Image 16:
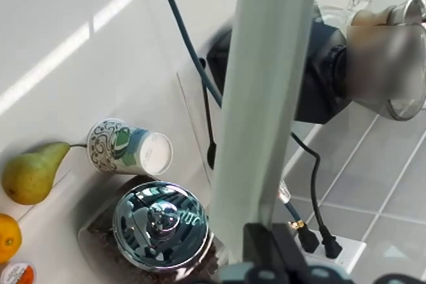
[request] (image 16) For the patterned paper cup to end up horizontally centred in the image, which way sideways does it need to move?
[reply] right
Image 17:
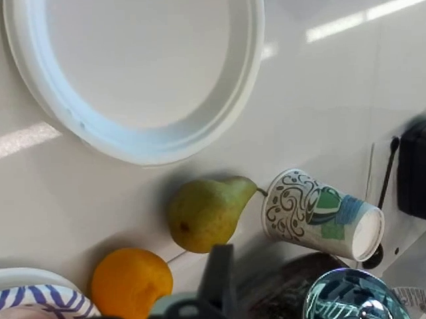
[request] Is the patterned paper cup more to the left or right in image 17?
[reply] right
